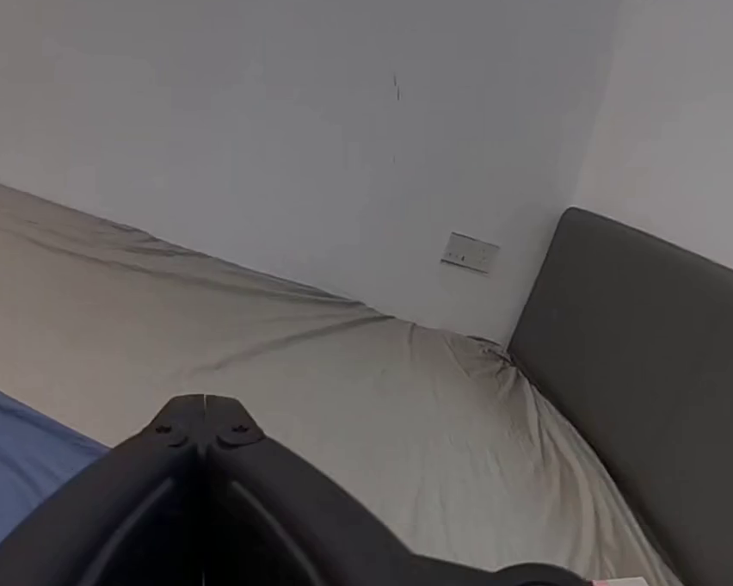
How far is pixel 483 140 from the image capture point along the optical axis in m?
1.433

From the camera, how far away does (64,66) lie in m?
1.130

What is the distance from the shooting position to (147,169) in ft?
4.232

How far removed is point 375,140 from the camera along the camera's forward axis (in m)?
1.378

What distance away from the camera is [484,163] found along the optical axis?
1.459m

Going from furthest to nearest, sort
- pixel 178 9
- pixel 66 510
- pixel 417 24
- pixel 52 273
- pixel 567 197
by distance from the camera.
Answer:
pixel 567 197 > pixel 417 24 > pixel 178 9 > pixel 52 273 > pixel 66 510

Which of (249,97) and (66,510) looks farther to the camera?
(249,97)

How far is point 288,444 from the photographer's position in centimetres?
77.8

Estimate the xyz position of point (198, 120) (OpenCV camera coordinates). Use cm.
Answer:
(-46.8, -48.9, 126.7)

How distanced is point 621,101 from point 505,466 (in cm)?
110.8

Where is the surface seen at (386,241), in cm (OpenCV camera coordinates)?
(6.3, -15.3, 149.0)

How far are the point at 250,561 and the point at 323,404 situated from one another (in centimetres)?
87.4

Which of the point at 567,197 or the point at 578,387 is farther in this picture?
the point at 567,197

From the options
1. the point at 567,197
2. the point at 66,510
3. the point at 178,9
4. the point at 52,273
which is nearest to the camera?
the point at 66,510

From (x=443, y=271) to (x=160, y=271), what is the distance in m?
0.857

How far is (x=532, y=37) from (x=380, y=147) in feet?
1.994

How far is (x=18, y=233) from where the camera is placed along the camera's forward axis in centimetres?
98.9

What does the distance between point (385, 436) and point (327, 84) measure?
94.4cm

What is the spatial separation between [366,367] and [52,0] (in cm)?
138.0

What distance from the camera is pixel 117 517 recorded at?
0.067 metres

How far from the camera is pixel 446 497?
80.8 cm

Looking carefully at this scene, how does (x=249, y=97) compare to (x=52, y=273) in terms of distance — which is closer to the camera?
(x=52, y=273)

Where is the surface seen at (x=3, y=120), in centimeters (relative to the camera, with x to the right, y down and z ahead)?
(-111.1, -51.7, 114.6)
